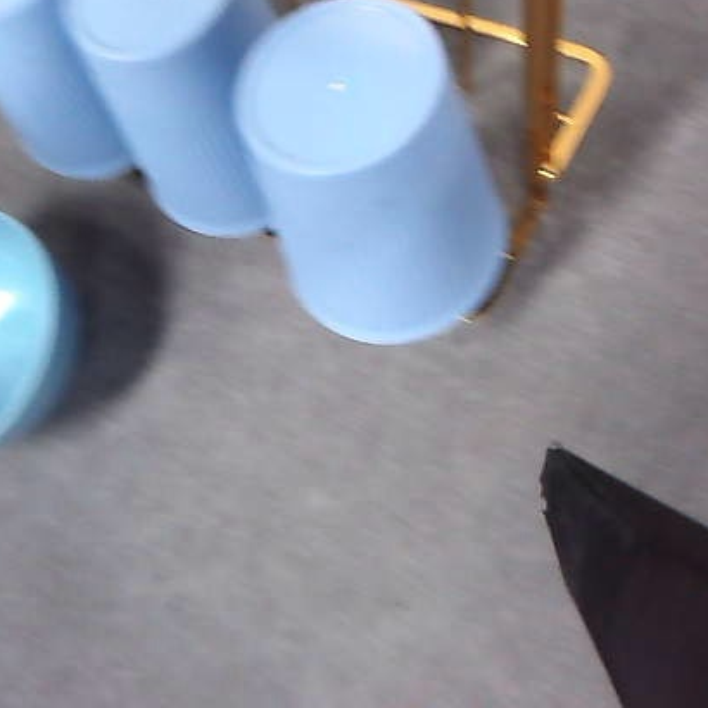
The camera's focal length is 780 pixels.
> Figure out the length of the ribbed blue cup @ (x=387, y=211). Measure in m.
It comes to about 0.116 m.
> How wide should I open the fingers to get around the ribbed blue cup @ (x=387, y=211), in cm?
About 6.1 cm across.
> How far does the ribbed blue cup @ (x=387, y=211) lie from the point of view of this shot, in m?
0.214 m, roughly.
